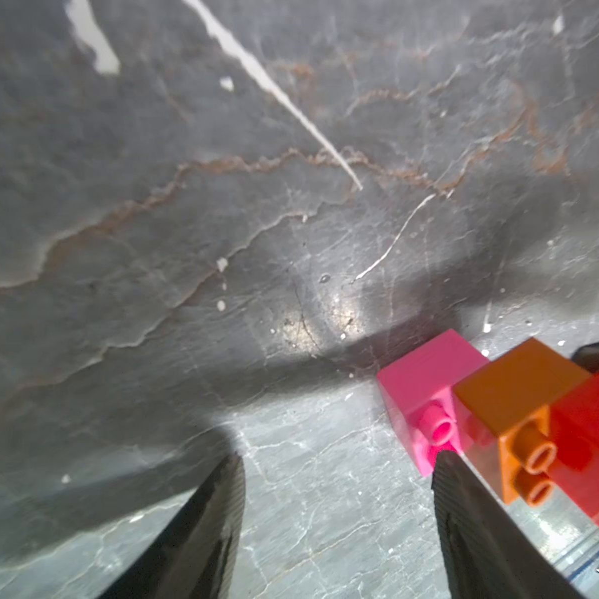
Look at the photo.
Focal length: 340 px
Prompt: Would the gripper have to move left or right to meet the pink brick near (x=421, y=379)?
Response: Right.

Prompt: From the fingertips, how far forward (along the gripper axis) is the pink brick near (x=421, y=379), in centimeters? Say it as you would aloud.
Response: Two centimetres.

